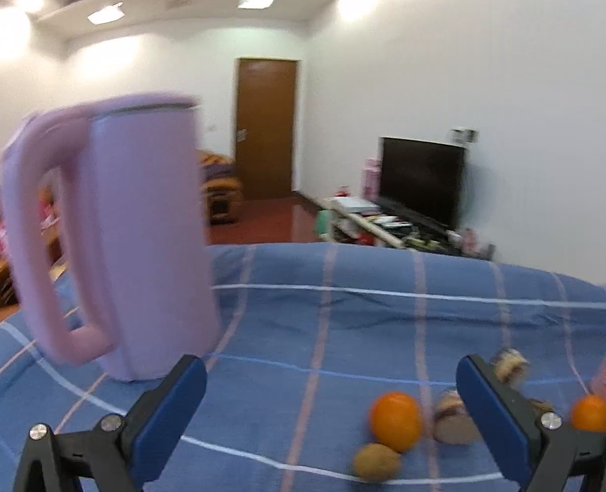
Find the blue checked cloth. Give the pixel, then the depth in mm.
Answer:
(289,329), 275 mm

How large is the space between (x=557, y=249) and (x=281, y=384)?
1337mm

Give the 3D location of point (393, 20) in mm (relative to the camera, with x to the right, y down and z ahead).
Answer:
(670, -1865, 1874)

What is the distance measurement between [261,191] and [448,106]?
3.11 meters

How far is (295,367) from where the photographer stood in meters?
0.23

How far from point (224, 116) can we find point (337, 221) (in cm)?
253.5

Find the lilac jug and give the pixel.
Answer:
(141, 240)

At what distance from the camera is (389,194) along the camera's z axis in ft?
6.43

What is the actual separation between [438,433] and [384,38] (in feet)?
8.88

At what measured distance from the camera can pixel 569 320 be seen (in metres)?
0.23

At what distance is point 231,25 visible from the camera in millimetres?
3329

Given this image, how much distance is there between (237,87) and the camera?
12.076 feet

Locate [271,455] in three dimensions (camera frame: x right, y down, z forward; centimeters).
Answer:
(-2.2, 12.7, 15.2)

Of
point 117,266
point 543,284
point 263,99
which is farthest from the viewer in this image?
point 263,99

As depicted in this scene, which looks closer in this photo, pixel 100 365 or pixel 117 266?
pixel 117 266

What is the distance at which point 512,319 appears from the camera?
0.24 meters

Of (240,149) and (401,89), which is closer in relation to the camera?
(401,89)

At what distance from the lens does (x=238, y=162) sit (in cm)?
403.7

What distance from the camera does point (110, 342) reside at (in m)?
0.18
